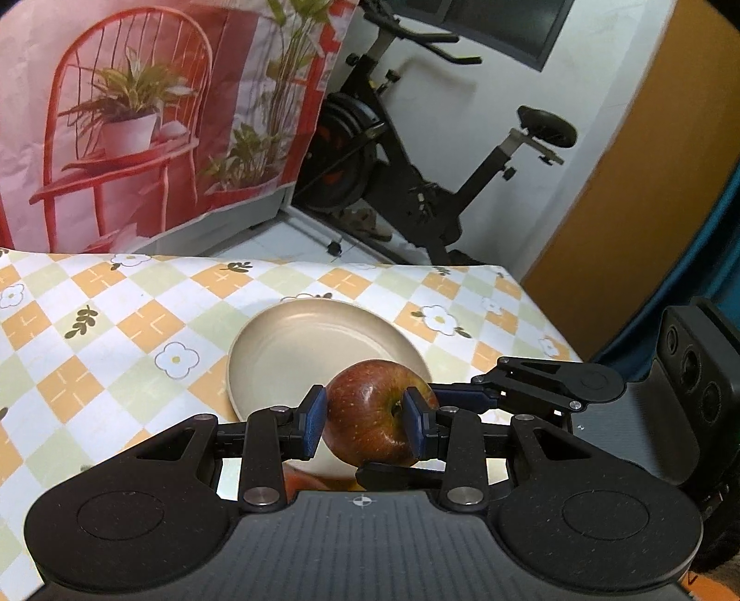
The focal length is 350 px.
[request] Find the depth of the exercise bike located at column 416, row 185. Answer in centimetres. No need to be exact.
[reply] about 97 centimetres
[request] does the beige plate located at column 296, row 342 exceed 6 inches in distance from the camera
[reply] yes
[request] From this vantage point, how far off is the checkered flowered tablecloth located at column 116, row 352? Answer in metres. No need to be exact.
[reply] about 0.27 metres
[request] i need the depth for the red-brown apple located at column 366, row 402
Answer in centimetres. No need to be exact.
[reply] about 15 centimetres
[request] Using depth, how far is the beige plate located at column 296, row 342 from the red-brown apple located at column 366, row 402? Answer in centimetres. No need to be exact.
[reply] about 20 centimetres
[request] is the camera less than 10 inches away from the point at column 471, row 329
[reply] no
